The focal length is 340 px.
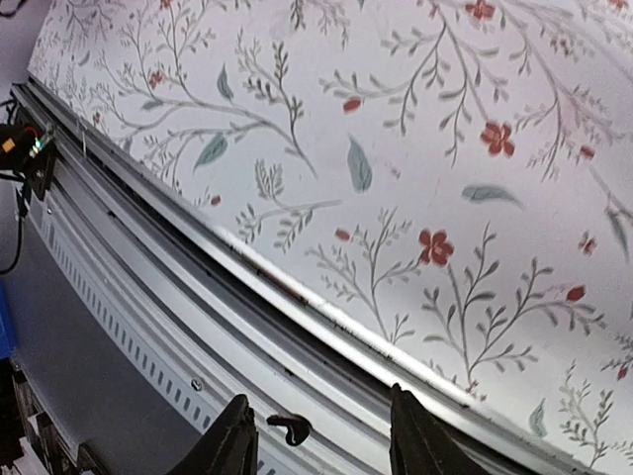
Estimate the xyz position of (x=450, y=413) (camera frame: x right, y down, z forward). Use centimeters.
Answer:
(7.5, 10.0, 16.3)

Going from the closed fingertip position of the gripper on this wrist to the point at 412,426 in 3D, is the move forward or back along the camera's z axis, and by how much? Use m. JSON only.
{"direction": "back", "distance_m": 0.023}

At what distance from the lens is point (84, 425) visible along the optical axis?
13.72 inches

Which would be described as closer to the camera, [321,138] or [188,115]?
[321,138]

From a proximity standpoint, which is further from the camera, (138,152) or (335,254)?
(138,152)

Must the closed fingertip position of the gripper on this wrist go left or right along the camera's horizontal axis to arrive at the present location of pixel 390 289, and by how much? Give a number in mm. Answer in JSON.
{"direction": "right", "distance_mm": 36}

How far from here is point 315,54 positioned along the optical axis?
0.176 meters

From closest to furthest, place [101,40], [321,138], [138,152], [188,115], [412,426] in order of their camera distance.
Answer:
[412,426]
[321,138]
[188,115]
[138,152]
[101,40]

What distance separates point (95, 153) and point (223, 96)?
166mm

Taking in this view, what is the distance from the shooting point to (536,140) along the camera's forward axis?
5.34 inches

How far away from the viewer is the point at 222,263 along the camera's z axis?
0.714 feet

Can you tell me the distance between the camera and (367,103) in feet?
0.549

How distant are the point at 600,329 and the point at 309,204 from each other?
0.573 ft

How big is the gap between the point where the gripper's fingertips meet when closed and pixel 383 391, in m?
0.100

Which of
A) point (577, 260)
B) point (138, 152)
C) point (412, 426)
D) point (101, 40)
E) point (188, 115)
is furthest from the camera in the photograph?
point (101, 40)

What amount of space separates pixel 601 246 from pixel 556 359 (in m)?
0.063

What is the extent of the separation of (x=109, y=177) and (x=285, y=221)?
19.1 cm

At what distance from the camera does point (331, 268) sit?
0.183m

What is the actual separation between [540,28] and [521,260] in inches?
4.82

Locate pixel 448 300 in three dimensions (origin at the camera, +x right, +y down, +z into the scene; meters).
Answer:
(0.066, 0.033, 0.160)

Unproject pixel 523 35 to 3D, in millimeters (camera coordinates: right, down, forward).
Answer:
(106, -103, 130)

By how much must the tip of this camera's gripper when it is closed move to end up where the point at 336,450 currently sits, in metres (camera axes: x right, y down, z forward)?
(0.011, 0.090, 0.099)

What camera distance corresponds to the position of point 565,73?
0.409 ft

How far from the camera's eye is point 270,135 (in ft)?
0.627

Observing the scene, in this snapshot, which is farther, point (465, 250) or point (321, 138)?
point (321, 138)

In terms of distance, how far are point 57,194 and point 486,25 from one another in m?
0.423

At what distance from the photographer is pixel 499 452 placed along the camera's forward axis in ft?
0.503
